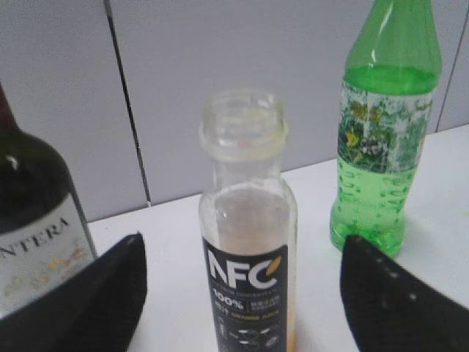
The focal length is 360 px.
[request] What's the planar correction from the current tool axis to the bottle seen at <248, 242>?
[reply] 3 millimetres to the right; 23 millimetres down.
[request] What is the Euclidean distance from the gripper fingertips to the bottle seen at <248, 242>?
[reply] ~53 millimetres.
